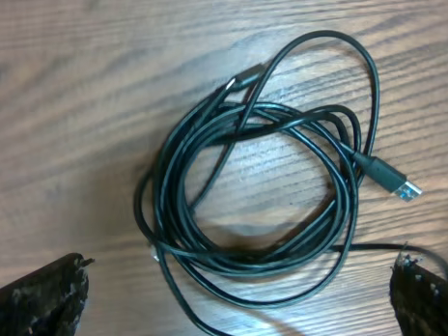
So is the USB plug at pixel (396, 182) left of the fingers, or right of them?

right

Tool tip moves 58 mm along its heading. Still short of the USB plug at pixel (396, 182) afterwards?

yes

